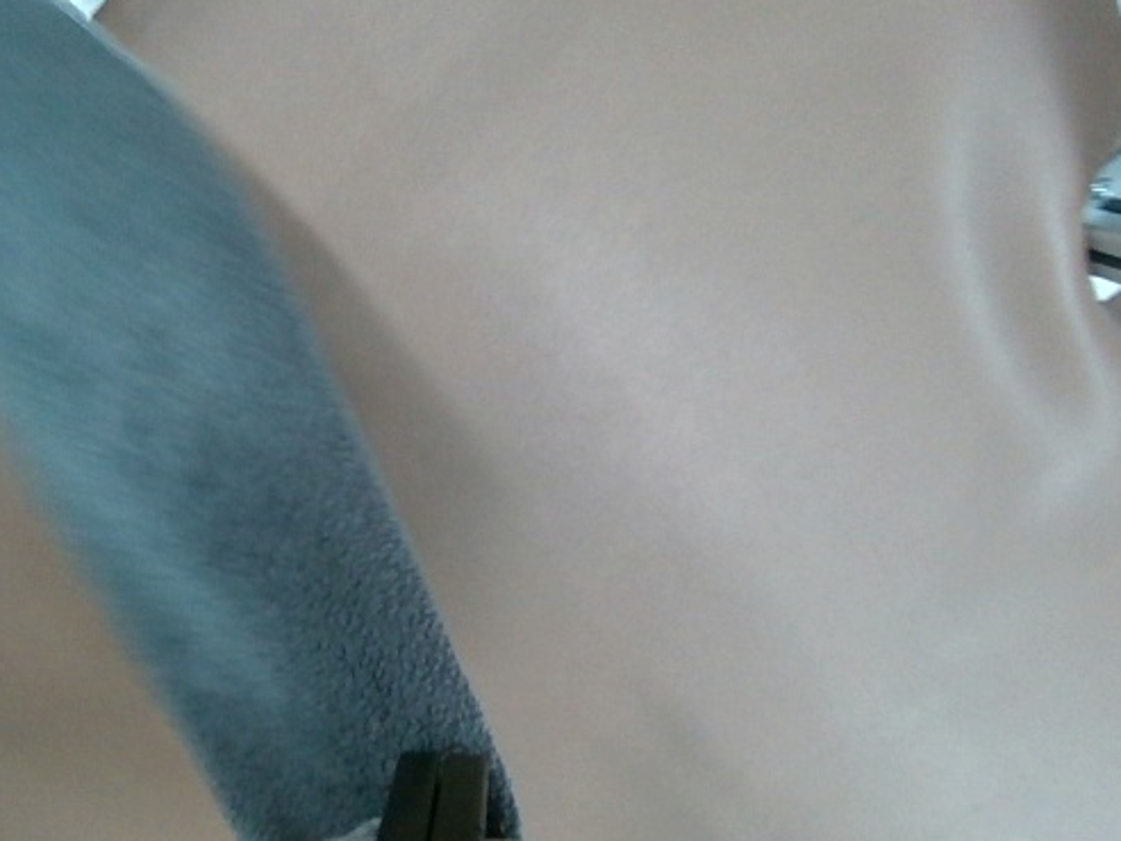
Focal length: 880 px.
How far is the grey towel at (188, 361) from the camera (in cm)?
23.3
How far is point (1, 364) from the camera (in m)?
0.224
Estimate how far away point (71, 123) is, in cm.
29.4
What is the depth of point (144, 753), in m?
0.554
